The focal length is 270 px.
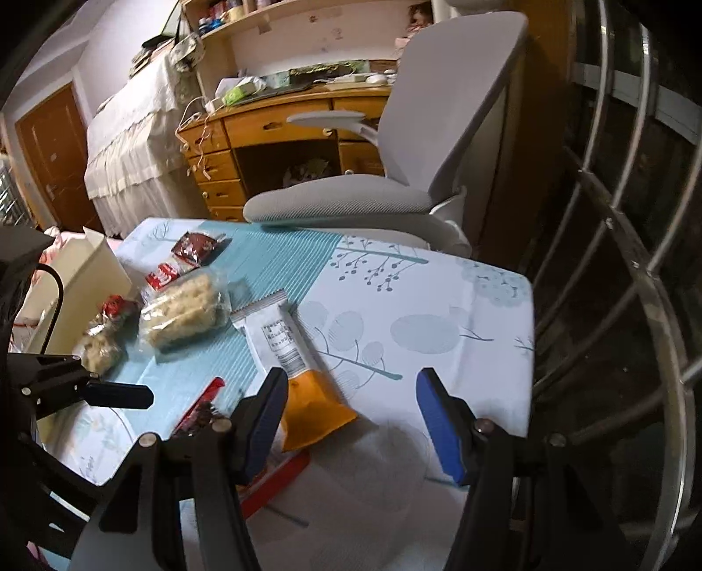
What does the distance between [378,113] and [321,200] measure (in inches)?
23.76

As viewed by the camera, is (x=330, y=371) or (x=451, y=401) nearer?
(x=451, y=401)

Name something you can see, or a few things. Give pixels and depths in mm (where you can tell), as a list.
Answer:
- grey chair (351, 197): 299 mm
- metal window grille (635, 307)
- cream box (83, 281)

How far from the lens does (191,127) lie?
33.55 inches

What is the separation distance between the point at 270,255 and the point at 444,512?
280 millimetres

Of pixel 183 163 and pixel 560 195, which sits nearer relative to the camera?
pixel 560 195

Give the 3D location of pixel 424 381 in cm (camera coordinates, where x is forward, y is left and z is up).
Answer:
(11.0, -3.1, -3.4)

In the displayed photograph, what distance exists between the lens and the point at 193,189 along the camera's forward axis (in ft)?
3.990

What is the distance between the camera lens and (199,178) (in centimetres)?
109.5

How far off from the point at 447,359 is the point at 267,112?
100.7cm

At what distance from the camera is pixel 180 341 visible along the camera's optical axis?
0.719ft

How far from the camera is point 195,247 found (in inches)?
11.49

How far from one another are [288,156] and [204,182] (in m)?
0.481

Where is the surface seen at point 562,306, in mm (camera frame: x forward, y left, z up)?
(337, -341, -7)

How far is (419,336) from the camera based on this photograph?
0.202 m

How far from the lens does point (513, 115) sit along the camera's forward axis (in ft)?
1.180

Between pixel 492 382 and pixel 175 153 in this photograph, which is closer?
pixel 492 382

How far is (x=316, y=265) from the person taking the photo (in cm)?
26.1
